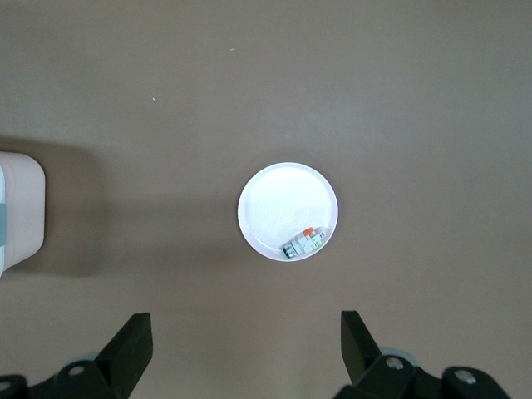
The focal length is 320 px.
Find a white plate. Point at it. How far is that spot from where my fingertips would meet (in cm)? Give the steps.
Where the fingertips would meet: pixel (246, 317), depth: about 16.4 cm
White plate: pixel (274, 208), depth: about 60.2 cm
Forward = object depth - fingertip depth = 60.2 - 16.4 = 43.8 cm
Right of the fingertips: about 2.4 cm
Down from the fingertips: about -4.6 cm
Straight-line distance = sqrt(forward^2 + right^2 + down^2) = sqrt(43.8^2 + 2.4^2 + (-4.6)^2) = 44.1 cm
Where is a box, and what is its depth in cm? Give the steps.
Position in the image: (19, 214)
Opposite edges: (22, 154), (22, 260)
Size in pixels = 260 - 154 = 106 px
Actual size: about 18.6 cm
Depth = focal length * actual size / size in pixels = 320 * 18.6 / 106 = 56.2 cm
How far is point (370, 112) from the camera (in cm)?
58.4
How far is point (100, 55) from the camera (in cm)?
57.2
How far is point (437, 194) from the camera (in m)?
0.602
